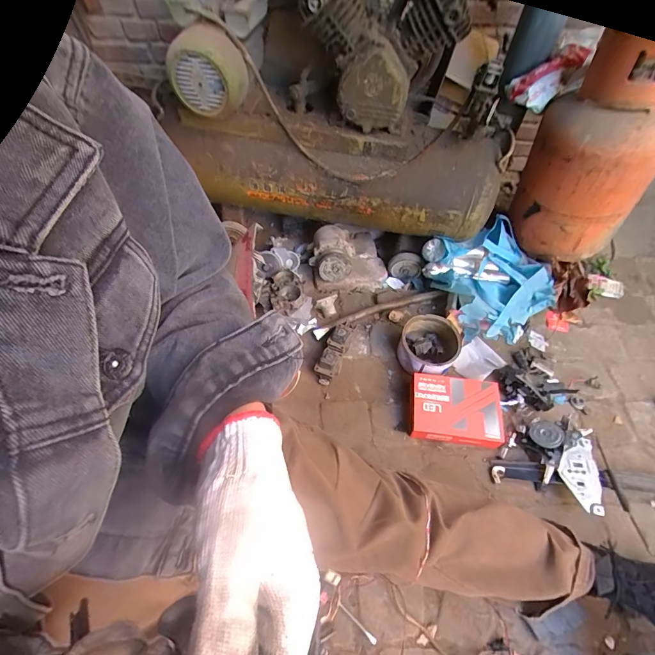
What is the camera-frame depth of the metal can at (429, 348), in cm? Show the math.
Opposite edges: (397, 344), (462, 344)
Actual size across the view ≈ 17.4 cm
Size in the image = 462 - 397 = 65 px
Focal length ≈ 370 px
Depth = focal length · actual size / size in the image = 370 · 17.4 / 65 = 99.0 cm
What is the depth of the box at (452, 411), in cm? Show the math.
Opposite edges: (411, 404), (503, 416)
Actual size across the view ≈ 22.5 cm
Size in the image = √((503 - 411)² + (416 - 404)²) = 93 px
Depth = focal length · actual size / size in the image = 370 · 22.5 / 93 = 89.5 cm
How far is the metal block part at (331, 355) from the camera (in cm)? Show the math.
Opposite edges: (346, 324), (320, 383)
Actual size across the view ≈ 17.3 cm
Size in the image = √((346 - 320)² + (383 - 324)²) = 64 px
Depth = focal length · actual size / size in the image = 370 · 17.3 / 64 = 100.0 cm
